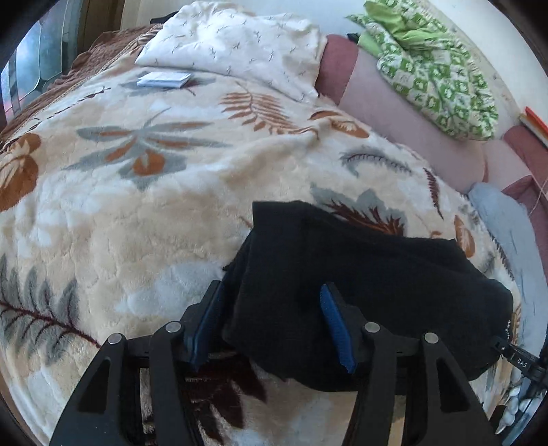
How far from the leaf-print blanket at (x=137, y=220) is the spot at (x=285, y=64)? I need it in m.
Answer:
About 0.39m, straight-line.
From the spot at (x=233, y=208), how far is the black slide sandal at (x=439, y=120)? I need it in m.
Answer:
I don't see a black slide sandal.
